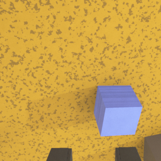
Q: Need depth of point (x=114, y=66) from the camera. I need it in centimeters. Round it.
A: 24 centimeters
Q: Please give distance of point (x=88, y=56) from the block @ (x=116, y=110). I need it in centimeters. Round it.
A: 6 centimeters
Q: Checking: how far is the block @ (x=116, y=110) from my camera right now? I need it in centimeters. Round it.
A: 22 centimeters
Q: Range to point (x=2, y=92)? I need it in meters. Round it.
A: 0.24 meters
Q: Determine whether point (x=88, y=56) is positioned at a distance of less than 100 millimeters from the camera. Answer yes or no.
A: no
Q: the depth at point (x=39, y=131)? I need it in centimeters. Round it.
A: 27 centimeters
